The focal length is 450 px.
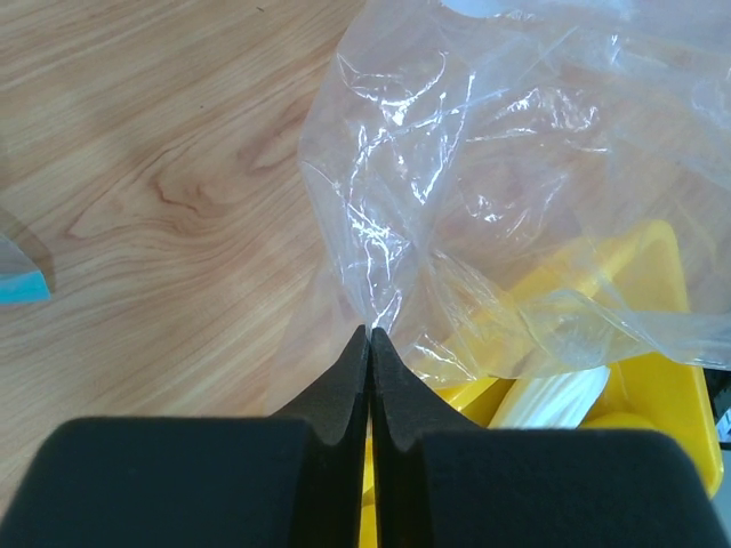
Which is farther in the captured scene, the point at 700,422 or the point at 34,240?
the point at 700,422

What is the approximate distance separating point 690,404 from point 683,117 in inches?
8.55

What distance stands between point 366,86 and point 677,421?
0.345m

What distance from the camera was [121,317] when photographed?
0.201 metres

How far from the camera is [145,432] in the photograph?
3.2 cm

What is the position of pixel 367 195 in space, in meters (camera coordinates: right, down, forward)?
(-0.003, -0.044, 0.239)

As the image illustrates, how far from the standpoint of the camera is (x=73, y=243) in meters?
0.188

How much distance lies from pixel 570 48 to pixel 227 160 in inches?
8.52

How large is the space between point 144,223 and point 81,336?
0.187ft

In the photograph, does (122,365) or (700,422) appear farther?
(700,422)

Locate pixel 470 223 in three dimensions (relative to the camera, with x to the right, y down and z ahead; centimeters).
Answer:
(6.0, -3.3, 27.5)

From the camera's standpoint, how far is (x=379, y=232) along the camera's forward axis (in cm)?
24.7

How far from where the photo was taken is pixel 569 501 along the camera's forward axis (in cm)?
2.9

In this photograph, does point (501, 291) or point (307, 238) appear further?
point (501, 291)

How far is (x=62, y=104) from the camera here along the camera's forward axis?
0.587ft

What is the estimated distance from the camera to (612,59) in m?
0.288

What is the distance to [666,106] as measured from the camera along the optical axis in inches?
12.74

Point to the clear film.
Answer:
(491,171)
